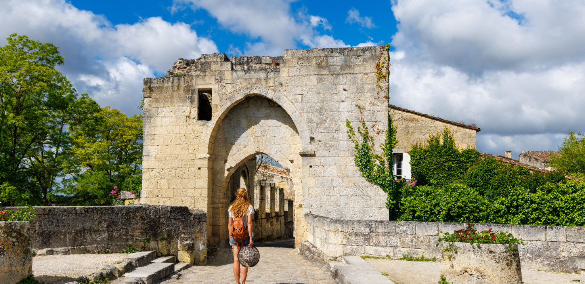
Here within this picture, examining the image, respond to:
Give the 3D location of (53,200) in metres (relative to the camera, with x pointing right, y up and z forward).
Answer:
(-10.18, -2.48, 17.54)

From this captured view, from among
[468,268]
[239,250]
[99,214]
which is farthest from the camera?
[99,214]

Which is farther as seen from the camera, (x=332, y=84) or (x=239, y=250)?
(x=332, y=84)

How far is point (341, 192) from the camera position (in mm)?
11893

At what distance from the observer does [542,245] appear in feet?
24.1

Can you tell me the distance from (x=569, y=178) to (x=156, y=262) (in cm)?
1480

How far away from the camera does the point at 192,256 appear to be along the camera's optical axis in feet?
27.4

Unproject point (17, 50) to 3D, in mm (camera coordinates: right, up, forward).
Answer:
(-11222, 3718, 16777)

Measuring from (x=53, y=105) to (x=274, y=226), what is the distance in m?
11.1

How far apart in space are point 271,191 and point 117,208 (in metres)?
12.7

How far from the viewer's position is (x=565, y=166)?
20.1 meters

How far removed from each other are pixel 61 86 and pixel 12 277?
50.7 ft

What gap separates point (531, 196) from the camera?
9.21 metres

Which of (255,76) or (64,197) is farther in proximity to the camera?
(64,197)

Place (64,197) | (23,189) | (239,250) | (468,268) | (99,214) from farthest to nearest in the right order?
(64,197) → (23,189) → (99,214) → (239,250) → (468,268)

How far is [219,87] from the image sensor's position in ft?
40.9

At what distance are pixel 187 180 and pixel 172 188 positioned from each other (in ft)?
1.68

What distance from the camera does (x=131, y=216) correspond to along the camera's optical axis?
7709mm

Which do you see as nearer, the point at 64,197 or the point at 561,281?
the point at 561,281

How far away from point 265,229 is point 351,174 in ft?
26.1

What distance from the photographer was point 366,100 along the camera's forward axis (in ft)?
39.6

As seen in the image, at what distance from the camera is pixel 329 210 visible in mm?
11856

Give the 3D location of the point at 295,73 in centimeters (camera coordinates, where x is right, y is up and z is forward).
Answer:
(9, 199, 1228)
